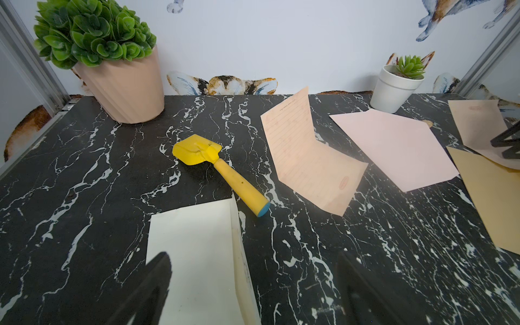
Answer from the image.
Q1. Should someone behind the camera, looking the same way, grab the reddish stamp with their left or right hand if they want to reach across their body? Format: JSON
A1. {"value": "left"}

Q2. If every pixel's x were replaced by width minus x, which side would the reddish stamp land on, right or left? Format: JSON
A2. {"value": "left"}

